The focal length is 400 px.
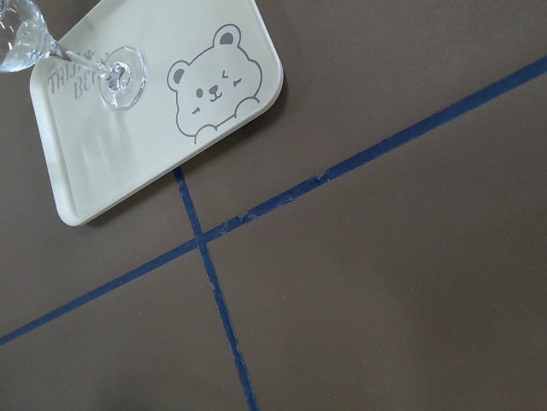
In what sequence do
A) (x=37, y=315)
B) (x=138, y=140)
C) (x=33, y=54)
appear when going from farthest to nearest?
(x=37, y=315) → (x=138, y=140) → (x=33, y=54)

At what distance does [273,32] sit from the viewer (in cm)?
35.5

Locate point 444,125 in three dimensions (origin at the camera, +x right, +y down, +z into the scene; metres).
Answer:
(0.123, -0.057, 0.286)

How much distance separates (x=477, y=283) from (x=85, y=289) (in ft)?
1.298

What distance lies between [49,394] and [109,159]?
28.7 centimetres

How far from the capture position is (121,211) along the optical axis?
427 mm

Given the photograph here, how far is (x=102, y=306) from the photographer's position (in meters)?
0.432

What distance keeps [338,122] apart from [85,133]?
30.4 centimetres

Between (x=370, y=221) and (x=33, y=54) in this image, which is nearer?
(x=370, y=221)

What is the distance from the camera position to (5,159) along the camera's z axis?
53.2cm

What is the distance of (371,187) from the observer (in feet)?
1.008

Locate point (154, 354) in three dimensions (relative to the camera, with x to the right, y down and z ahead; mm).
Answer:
(-120, 151, 395)

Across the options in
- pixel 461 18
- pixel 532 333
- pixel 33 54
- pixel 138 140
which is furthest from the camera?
pixel 138 140

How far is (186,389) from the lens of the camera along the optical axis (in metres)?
0.375

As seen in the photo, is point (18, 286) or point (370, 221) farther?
point (18, 286)

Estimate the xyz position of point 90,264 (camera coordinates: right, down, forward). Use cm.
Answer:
(-20.8, 6.7, 44.5)

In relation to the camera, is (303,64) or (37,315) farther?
(37,315)

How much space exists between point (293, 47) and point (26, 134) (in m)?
0.384

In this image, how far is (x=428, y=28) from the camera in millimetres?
295

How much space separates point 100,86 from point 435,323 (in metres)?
0.418

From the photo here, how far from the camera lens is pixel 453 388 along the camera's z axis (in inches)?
10.76

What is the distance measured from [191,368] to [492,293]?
0.267 m

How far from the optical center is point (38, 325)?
0.481 meters
